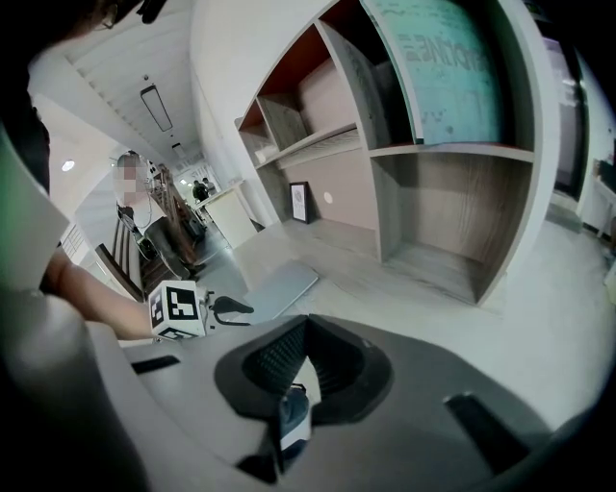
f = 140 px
[request] What distance is the spot at (222, 312) from the camera at in cm?
[reply] 25.3cm.
[request] which is deeper the spot at (321, 189) or the spot at (272, 189)
[reply] The spot at (272, 189).
[request] Who's farther from the camera here, the spot at (326, 276) or the spot at (224, 178)?
[reply] The spot at (224, 178).
[request] Tell me the distance from the viewpoint to the spot at (259, 192). (Unit: cm)
[reply] 125.9cm.
[request] Can you tell if the spot at (272, 231) is more than 100cm away from the camera?
[reply] No.
[request] What's the straight distance from the spot at (272, 231) over to the spot at (222, 312) in cm?
[reply] 58.2cm.
